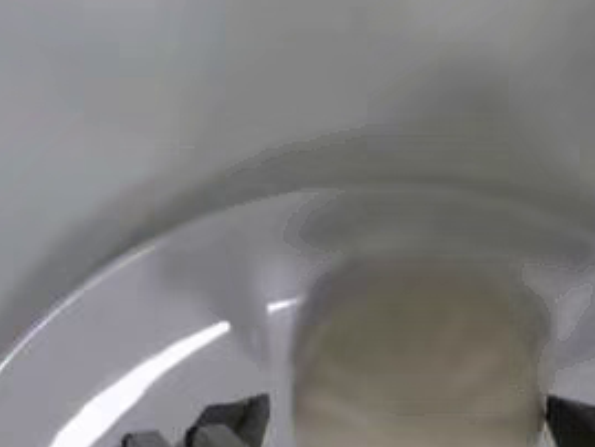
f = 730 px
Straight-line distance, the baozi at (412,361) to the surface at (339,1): 0.131 meters.
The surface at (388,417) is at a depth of 0.250 meters.
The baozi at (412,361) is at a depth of 0.253 meters.
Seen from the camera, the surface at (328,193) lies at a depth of 0.237 meters.
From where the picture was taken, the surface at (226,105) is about 0.263 meters away.
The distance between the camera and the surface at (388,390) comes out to 0.252 meters.
